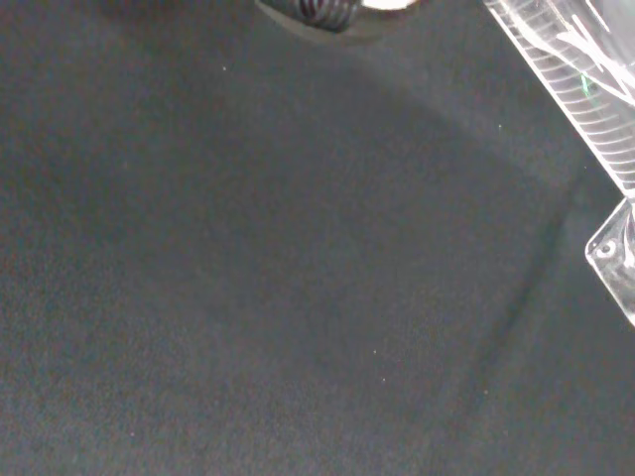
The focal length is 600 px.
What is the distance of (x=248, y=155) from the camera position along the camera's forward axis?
25.6 centimetres

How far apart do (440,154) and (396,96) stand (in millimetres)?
32

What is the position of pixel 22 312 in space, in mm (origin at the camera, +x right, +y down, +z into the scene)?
(-115, 29, 237)

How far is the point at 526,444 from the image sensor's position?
0.901 feet

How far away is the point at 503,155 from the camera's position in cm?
27.8

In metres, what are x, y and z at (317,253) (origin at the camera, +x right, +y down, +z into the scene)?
(-0.001, 0.006, 0.260)

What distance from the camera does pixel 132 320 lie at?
0.802ft

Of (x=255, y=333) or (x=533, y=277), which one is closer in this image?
(x=255, y=333)

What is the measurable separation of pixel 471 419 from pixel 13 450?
7.40 inches

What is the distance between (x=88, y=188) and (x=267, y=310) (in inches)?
3.42

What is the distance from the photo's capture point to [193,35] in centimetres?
25.3

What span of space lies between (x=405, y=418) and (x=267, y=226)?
0.10 m

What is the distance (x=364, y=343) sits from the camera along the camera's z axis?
262 mm

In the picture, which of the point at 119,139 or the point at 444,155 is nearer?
the point at 119,139

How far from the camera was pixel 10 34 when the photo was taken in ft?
0.79

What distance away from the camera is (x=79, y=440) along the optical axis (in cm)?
23.9

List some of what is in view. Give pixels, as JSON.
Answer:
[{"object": "cylinder", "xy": [585, 109]}]
